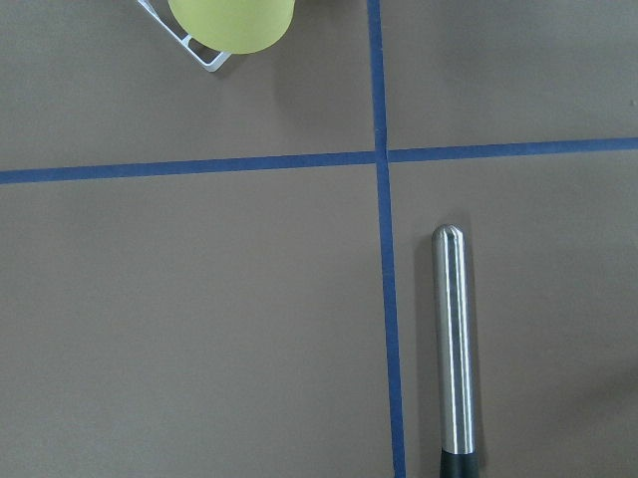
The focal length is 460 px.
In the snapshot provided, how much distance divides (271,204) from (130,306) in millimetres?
135

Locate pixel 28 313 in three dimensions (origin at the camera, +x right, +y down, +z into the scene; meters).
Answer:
(-0.225, 0.055, 0.357)

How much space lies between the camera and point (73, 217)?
357 millimetres

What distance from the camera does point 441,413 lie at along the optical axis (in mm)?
366

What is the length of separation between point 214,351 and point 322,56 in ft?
0.804

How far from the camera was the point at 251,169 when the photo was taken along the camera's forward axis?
361mm

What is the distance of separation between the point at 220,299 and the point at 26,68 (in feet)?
0.759

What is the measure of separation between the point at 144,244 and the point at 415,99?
9.45 inches

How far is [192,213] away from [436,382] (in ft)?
0.768

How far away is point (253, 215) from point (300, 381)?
136 mm

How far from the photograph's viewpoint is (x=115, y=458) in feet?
1.188

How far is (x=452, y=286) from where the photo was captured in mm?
357

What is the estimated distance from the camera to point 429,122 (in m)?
0.365

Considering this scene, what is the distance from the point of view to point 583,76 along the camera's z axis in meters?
0.368

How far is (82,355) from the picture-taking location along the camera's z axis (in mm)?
360

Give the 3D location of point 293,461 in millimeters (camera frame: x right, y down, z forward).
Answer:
(-21, 174, 367)

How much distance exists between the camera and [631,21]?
1.210 feet

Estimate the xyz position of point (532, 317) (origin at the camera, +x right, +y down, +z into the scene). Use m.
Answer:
(0.171, 0.061, 0.372)
